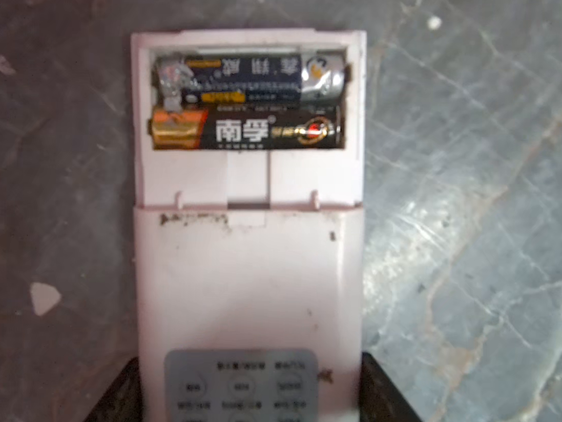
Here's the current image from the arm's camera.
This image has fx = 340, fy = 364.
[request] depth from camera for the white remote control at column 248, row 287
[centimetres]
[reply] ~7.9 centimetres
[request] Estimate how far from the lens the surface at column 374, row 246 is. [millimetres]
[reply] ~99 millimetres
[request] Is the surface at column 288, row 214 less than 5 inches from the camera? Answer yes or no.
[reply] yes
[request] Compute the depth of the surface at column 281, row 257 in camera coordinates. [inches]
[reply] ~3.1 inches
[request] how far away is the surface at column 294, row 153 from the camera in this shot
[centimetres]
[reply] ~7.8 centimetres
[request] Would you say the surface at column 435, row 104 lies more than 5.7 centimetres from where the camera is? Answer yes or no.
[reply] yes
